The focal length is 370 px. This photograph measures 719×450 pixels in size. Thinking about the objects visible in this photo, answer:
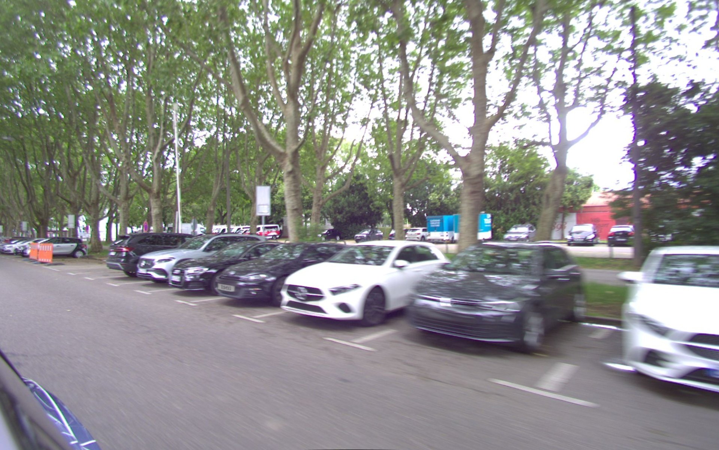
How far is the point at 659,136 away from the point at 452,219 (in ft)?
75.8

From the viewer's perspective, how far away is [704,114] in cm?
1147

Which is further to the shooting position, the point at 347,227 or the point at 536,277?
the point at 347,227

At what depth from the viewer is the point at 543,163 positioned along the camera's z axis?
2202 centimetres

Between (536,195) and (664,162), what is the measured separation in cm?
2127

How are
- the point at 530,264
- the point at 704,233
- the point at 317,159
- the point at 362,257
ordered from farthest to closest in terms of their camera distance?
the point at 317,159
the point at 704,233
the point at 362,257
the point at 530,264

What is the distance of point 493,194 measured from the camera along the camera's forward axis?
3617 cm

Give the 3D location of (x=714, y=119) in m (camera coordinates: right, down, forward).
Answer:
(10.98, -3.07, 11.37)

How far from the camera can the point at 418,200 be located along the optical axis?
1591 inches

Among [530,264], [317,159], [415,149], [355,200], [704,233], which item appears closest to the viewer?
[530,264]

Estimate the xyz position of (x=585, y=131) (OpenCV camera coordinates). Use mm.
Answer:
(10587, -4109, 17121)

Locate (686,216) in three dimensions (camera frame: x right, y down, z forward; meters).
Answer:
(10.96, -0.22, 12.31)

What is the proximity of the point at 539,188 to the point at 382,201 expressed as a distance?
1785cm

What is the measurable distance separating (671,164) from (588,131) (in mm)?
4761

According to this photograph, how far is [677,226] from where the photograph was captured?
12245 millimetres

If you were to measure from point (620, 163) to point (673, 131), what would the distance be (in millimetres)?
3133

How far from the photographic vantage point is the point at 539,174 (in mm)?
33789

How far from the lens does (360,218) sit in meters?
49.0

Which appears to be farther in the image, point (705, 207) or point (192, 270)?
point (705, 207)

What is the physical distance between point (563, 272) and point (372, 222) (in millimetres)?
42839

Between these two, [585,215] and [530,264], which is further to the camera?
[585,215]

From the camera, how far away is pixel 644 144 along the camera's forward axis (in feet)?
44.1

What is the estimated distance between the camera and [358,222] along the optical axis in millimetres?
48488
